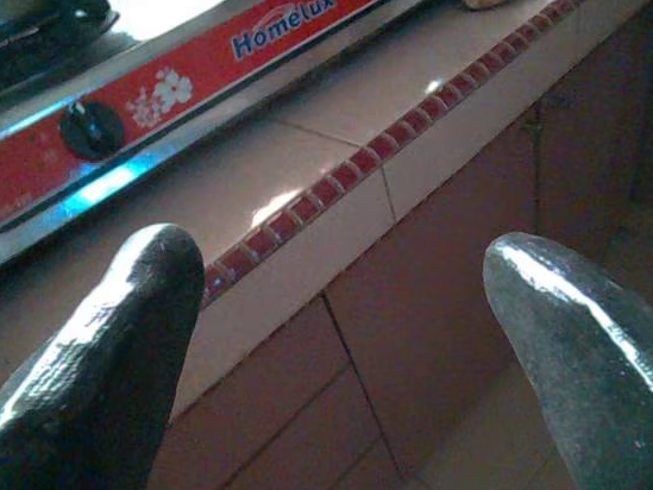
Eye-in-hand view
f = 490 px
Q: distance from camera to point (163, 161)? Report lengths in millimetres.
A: 373
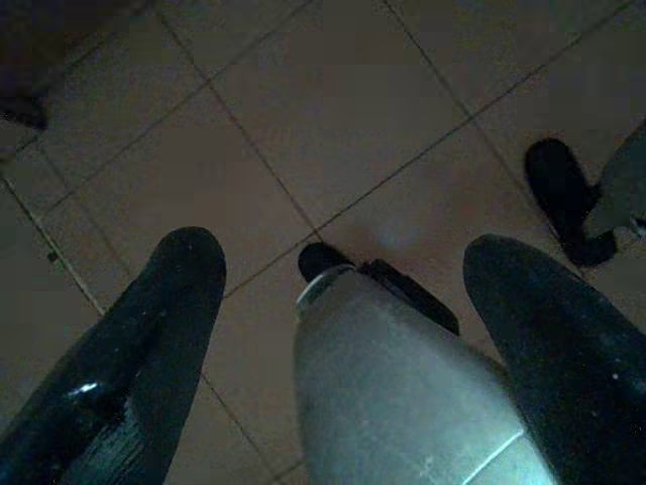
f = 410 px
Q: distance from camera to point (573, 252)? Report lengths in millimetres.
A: 597
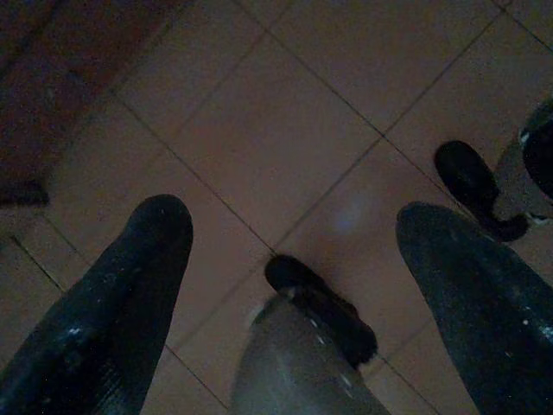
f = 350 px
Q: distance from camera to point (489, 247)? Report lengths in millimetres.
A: 71
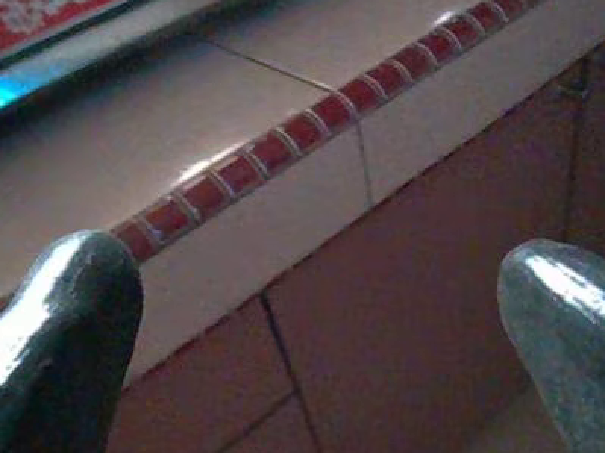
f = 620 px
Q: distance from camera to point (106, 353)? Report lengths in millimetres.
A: 84
